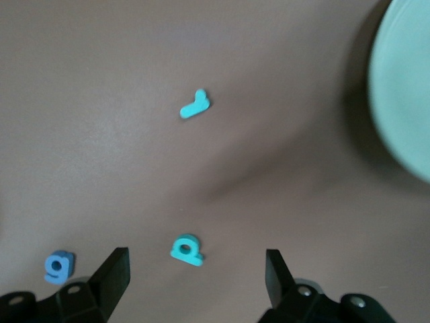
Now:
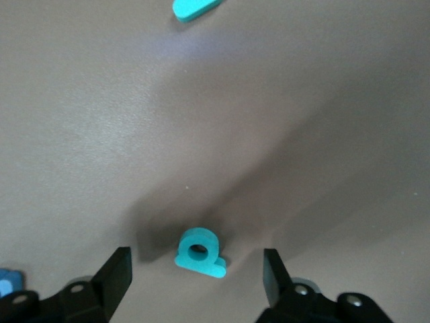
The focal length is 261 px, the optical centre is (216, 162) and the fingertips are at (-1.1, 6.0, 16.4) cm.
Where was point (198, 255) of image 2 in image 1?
[185, 251]
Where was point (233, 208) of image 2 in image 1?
[208, 223]
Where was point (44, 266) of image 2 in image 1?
[87, 251]
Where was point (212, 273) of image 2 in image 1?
[194, 263]
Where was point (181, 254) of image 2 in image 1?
[174, 249]
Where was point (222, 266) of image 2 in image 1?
[200, 259]
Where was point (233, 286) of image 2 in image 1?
[207, 272]
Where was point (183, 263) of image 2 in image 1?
[175, 255]
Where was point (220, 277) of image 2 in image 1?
[198, 266]
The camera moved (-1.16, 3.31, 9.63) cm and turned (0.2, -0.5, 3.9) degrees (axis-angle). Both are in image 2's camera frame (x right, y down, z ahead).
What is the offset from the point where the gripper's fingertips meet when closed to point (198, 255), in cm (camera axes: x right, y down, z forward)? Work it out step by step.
Match in image 1: (185, 251)
Lens distortion: small
Without the rotation = (185, 251) rotated by (-0.2, 0.5, -3.9) degrees = (193, 254)
Disparity in x = 193 - 198 = -5 px, too small to triangulate
Depth by eye ≈ 15.5 cm
Right of the camera = (x - centre x) * depth / focal length = (198 - 216) * 15.5 / 261 = -1.1 cm
Down from the camera = (y - centre y) * depth / focal length = (255 - 162) * 15.5 / 261 = 5.5 cm
From the fingertips = (right, down, depth) - fingertips = (-1.1, 5.5, 15.5) - (-1.1, 6.0, 16.4) = (0.0, -0.5, -0.9) cm
If I closed now, would that point be between the fingertips? yes
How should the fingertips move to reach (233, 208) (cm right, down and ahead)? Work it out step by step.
Match in image 1: (208, 223)
Lens distortion: small
Without the rotation = (208, 223) rotated by (-0.2, 0.5, -3.9) degrees = (214, 224)
Disparity in x = 214 - 233 = -19 px
Pixels from centre = 214 - 216 = -2 px
Depth = (focal length * move right - pixels from centre * move ahead) / disparity = (261 * (-1.16) - (-2) * 9.63) / (-19) = (-302.76 - (-19.26)) / (-19) = -283.5 / (-19) = 14.9 cm
Right of the camera = (x - centre x) * depth / focal length = (233 - 216) * 14.9 / 261 = 1.0 cm
Down from the camera = (y - centre y) * depth / focal length = (208 - 162) * 14.9 / 261 = 2.6 cm
From the fingertips = (right, down, depth) - fingertips = (1.0, 2.6, 14.9) - (-1.1, 6.0, 16.4) = (2.1, -3.4, -1.5) cm
If I closed now, would that point be between the fingertips? no
